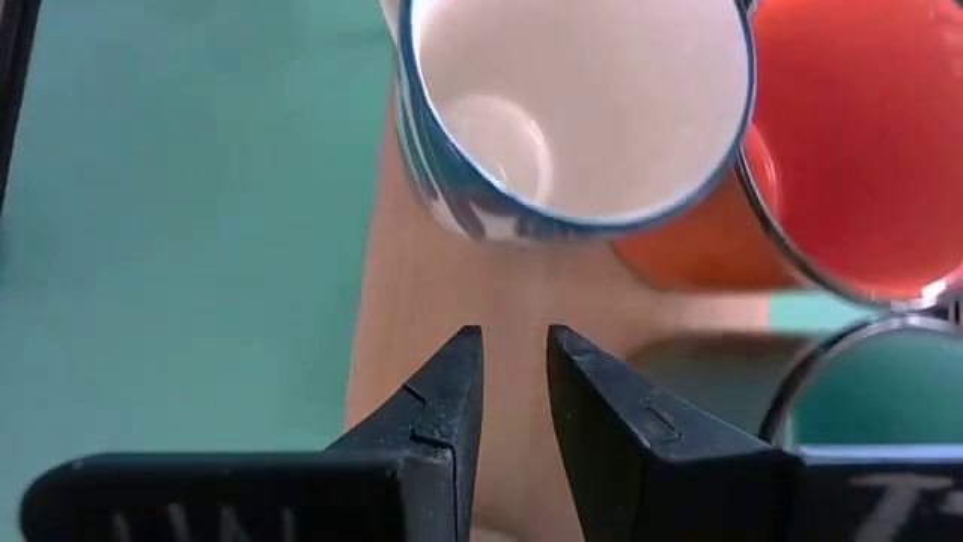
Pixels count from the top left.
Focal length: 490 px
With the gripper as reference, the orange mug at <840, 220> sits to the right.
In the pointing direction, the distance still to close between the jaws and the orange mug at <840, 220> is 9.5 cm.
Aligning the fingers with the orange mug at <840, 220>, as seen in the wrist camera, takes a vertical move of 0.6 cm up.
